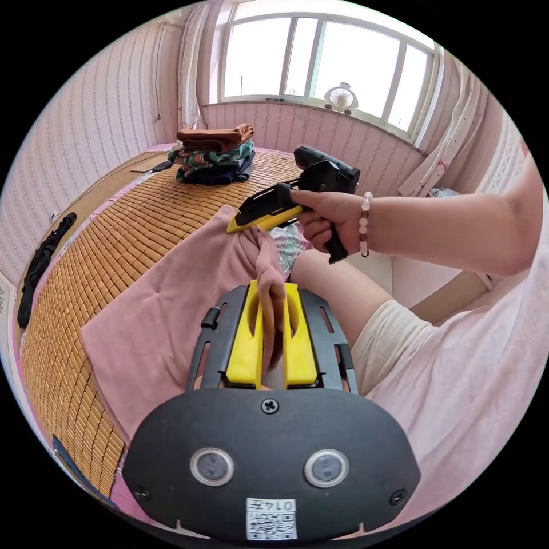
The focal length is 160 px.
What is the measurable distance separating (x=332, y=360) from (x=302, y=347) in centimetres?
1.5

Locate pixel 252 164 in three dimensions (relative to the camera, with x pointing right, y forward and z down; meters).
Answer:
(-0.123, 0.716, -0.612)

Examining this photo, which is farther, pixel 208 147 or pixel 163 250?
pixel 208 147

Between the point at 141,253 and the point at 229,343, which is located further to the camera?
the point at 141,253

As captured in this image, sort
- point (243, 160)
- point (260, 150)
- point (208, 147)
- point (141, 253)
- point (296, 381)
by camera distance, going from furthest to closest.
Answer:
point (260, 150)
point (243, 160)
point (208, 147)
point (141, 253)
point (296, 381)

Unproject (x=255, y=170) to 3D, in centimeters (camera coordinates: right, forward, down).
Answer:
(-9.9, 67.3, -53.3)

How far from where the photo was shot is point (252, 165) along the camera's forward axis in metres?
0.706

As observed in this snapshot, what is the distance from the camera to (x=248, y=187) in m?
0.568

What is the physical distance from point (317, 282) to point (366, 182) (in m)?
1.566

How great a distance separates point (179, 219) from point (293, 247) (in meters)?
0.370

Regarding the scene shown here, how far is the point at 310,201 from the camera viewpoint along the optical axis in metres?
0.178

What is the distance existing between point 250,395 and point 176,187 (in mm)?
797

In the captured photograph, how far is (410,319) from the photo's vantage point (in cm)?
20.8

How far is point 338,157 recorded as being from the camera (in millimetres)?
1185

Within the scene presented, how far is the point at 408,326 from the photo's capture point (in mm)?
197

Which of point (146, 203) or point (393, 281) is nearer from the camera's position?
point (146, 203)

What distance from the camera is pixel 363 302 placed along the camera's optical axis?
254mm

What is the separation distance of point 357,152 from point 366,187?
0.374m

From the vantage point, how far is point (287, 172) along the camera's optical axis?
69.0 centimetres

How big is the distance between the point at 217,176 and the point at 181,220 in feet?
0.842

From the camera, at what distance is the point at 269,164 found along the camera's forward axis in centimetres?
73.7

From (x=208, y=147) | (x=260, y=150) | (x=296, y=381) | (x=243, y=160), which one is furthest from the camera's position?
(x=260, y=150)

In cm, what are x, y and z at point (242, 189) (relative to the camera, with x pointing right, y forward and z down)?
(-12.8, 55.9, -35.2)
